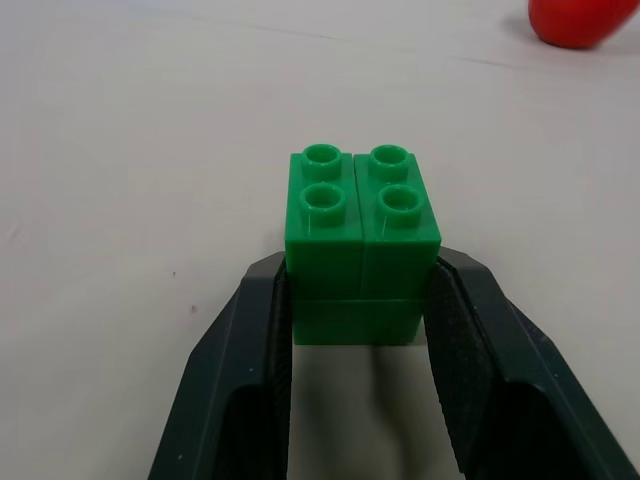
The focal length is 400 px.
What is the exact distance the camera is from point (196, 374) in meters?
0.064

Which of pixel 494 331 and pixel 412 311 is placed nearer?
pixel 494 331

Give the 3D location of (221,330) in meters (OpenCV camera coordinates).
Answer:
(-0.017, 0.016, 0.069)

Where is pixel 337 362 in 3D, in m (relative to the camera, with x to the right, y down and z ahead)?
(0.004, 0.031, 0.102)

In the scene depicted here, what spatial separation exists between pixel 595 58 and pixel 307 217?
1.009 ft

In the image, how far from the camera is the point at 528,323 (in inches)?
2.61

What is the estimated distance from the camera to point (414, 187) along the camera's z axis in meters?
0.094

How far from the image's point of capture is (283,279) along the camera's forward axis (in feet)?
0.277

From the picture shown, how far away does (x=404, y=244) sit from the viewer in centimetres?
8.2

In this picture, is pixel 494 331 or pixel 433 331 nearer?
pixel 494 331

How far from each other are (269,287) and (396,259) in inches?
1.09

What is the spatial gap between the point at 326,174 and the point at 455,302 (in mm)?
43

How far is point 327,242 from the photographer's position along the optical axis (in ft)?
0.270

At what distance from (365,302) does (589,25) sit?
0.296 m

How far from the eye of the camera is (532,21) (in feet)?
0.967

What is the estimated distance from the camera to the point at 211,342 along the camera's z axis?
68mm

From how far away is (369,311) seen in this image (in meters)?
0.098

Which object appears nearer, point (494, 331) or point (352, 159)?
point (494, 331)

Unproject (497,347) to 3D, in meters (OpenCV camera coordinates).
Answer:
(0.028, 0.017, 0.062)
